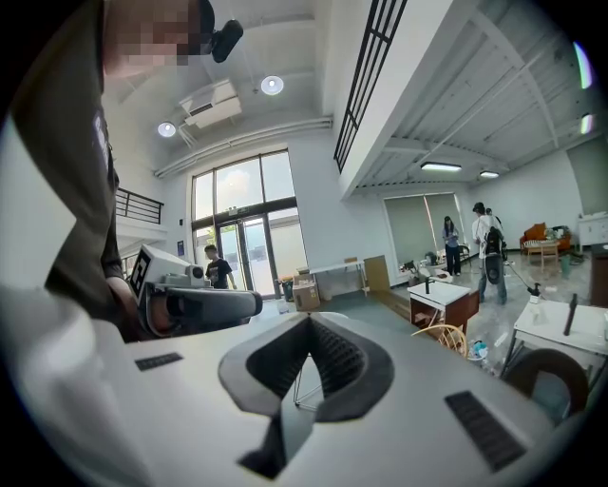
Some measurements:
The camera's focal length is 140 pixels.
(1) how far is it the spot at pixel (299, 167) to the spot at pixel (409, 247)
[a] 7.0 meters
[b] 3.9 meters
[c] 12.4 meters
Solution: b
(2) So how much further back is the spot at pixel (409, 247) than the spot at pixel (370, 297), then?
[a] 1.0 meters
[b] 1.9 meters
Solution: a
(3) Going by depth from the camera, is the spot at pixel (377, 182) the nearer one relative to the spot at pixel (248, 193)?
[a] No
[b] Yes
Solution: b
(4) Depth of the spot at pixel (396, 291) from the viewer?
[a] 1.5 meters
[b] 3.1 meters
[c] 14.5 meters
[d] 6.7 meters
Solution: b
(5) Need to know the nearer one: the spot at pixel (299, 167) or the spot at pixel (398, 157).
[a] the spot at pixel (398, 157)
[b] the spot at pixel (299, 167)
Solution: a
